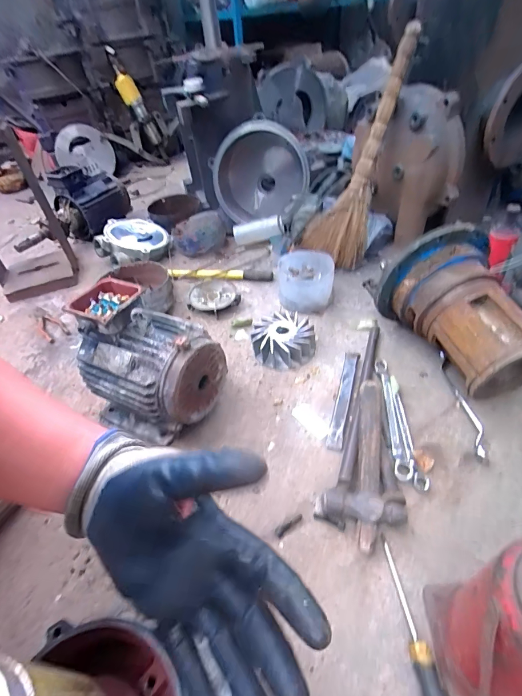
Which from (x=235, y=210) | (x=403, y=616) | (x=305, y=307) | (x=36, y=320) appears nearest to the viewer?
(x=403, y=616)

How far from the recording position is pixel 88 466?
274mm

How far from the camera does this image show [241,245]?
1.26m

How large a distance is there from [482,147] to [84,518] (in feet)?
3.73

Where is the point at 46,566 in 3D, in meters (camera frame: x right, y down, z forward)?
(-0.322, 0.327, 0.546)

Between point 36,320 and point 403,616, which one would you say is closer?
point 403,616

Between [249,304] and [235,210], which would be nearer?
[249,304]

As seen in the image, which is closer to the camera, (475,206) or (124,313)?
(124,313)

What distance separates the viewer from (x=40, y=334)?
1.00 meters

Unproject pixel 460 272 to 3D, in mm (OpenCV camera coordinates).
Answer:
(369, -140, 673)

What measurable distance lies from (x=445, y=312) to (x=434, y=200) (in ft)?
1.54

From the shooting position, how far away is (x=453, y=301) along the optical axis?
0.67 m

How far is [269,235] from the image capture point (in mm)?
1224

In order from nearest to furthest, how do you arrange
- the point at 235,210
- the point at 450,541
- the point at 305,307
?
the point at 450,541
the point at 305,307
the point at 235,210

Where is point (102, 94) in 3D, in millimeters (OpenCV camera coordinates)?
(-998, -1594, 2288)

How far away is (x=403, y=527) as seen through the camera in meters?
0.54

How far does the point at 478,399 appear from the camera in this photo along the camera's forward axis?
69.6 cm

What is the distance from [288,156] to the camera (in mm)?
1317

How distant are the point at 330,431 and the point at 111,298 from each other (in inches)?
18.56

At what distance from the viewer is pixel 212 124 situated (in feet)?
4.08

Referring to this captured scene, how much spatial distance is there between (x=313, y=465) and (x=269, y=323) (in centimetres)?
35.0

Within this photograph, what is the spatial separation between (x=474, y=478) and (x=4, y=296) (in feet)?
4.36

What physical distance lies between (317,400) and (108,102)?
2520mm
